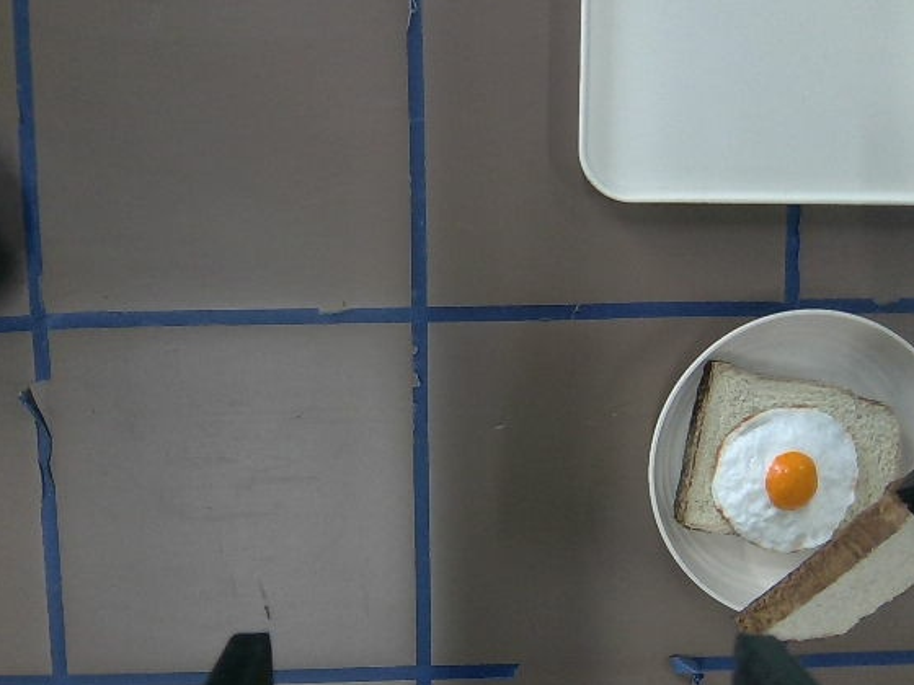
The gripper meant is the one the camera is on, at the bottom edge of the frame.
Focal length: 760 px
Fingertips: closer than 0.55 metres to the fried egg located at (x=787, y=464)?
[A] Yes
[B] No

[A] Yes

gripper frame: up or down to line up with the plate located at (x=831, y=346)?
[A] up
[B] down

[A] up

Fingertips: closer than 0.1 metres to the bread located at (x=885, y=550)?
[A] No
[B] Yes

[A] No

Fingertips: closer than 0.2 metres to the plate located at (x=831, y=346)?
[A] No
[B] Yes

[A] No

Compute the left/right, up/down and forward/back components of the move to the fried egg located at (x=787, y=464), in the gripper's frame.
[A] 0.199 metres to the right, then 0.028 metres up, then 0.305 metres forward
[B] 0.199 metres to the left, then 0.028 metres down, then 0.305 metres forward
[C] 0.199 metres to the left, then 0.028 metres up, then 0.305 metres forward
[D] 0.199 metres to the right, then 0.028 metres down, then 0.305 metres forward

[D] 0.199 metres to the right, then 0.028 metres down, then 0.305 metres forward

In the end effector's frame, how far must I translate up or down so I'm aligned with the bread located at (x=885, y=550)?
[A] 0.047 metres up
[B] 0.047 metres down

[B] 0.047 metres down

